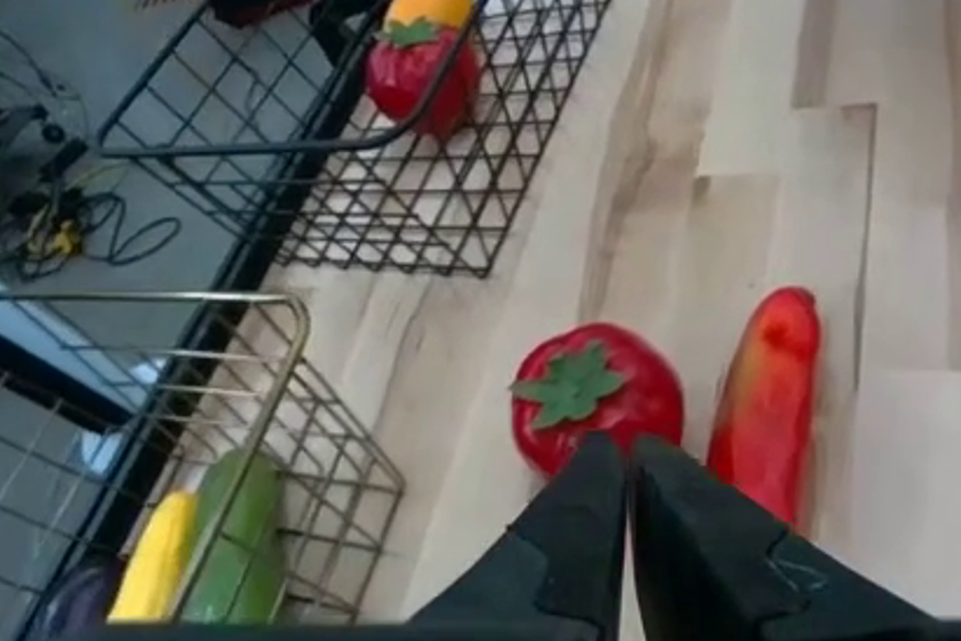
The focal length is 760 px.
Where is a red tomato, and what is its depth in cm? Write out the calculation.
Position in the image: (592, 384)
Opposite edges: (513, 415), (673, 373)
Size in the image = √((673 - 513)² + (415 - 373)²) = 165 px
Real size ≈ 6.3 cm
Distance from the camera = focal length · real size / size in the image = 760 · 6.3 / 165 = 29.0 cm
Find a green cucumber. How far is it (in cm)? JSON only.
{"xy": [239, 574], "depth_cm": 31.4}
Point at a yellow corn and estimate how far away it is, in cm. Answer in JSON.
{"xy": [162, 550], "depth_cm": 34.7}
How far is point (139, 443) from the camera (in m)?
0.419
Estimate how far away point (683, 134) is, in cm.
42.0
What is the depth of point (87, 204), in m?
2.570
